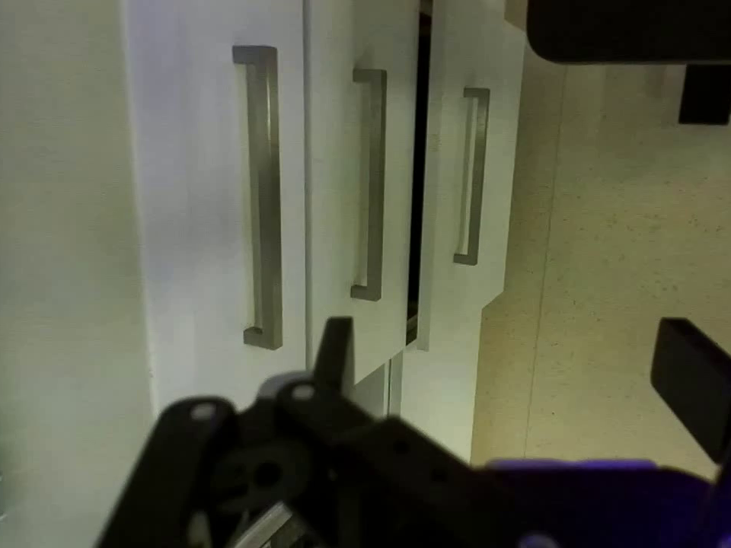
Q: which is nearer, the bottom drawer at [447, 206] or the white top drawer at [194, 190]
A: the white top drawer
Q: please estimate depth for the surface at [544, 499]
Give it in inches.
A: 3.4 inches
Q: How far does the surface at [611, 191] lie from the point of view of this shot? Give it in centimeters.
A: 105.4 centimeters
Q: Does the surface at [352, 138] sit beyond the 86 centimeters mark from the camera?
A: no
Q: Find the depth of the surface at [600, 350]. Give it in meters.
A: 1.130 meters
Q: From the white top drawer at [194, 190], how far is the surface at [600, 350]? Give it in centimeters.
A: 97.5 centimeters
